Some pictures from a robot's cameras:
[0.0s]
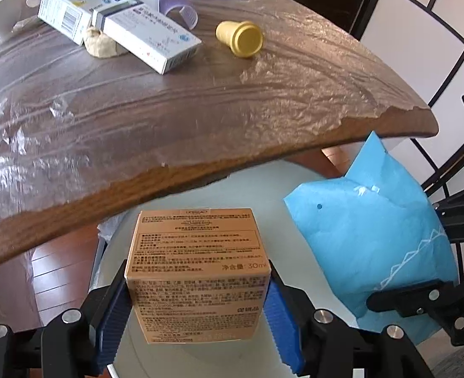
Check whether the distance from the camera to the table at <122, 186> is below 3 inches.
Nope
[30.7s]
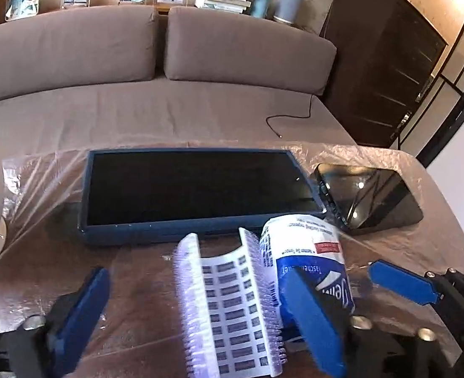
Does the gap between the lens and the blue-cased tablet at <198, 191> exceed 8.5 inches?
Nope
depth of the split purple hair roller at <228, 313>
Approximately 4.3 inches
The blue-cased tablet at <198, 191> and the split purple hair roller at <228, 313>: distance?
Approximately 2.8 inches
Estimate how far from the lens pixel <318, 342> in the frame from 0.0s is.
Approximately 2.7 inches
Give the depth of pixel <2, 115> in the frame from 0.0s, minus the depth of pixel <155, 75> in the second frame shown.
-36.6 inches
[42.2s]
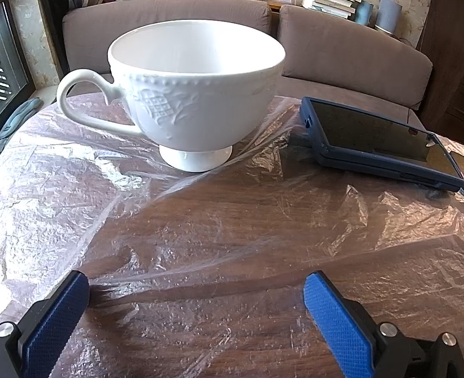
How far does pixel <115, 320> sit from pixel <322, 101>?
Approximately 7.7 inches
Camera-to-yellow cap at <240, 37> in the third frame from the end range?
Approximately 7.9 inches
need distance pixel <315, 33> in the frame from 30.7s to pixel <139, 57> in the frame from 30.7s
Approximately 44.2 inches
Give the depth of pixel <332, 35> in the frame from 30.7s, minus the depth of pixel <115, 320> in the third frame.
47.5 inches
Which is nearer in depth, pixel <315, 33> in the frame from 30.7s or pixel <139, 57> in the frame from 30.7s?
Pixel <139, 57> in the frame from 30.7s
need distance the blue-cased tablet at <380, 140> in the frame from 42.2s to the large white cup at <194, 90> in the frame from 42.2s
Approximately 5.7 inches
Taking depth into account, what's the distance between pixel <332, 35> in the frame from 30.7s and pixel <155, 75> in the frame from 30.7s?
Approximately 42.5 inches
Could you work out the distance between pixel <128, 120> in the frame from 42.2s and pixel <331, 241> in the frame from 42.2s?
Approximately 5.9 inches
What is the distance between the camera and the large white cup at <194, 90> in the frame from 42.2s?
Approximately 3.4 inches
